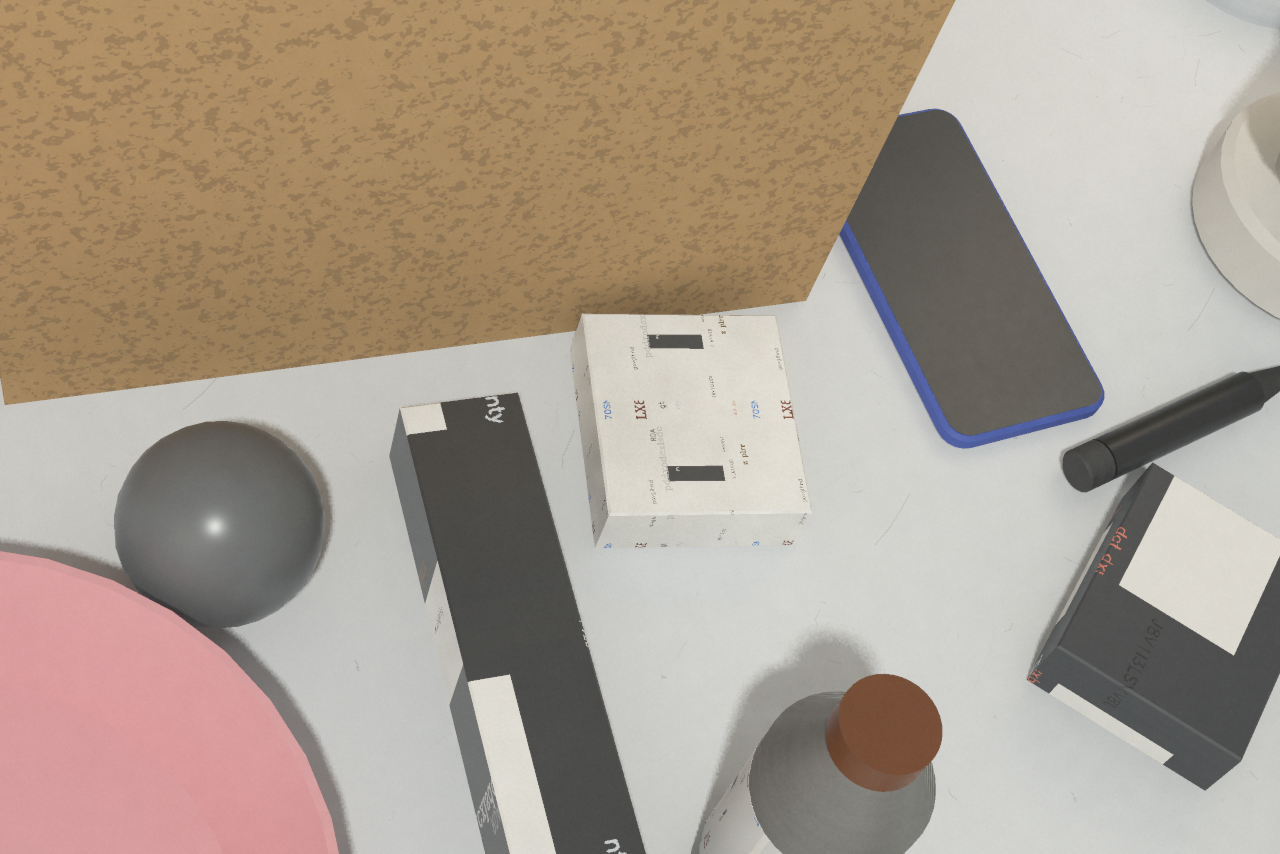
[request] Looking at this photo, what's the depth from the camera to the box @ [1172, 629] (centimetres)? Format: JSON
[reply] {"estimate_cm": 73.9}
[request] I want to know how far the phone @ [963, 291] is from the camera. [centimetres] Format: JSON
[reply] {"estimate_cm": 82.4}
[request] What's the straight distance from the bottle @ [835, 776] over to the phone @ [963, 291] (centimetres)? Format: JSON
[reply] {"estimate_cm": 28.7}
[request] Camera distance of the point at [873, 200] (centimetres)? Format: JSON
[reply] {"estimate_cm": 83.7}
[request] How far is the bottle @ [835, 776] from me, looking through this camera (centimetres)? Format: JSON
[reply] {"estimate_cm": 59.1}
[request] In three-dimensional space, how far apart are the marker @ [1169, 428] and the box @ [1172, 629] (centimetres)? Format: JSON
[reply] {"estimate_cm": 9.4}
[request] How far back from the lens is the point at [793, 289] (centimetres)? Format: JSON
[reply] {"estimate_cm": 80.5}
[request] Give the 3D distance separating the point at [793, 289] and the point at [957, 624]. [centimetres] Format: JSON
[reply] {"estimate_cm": 14.4}
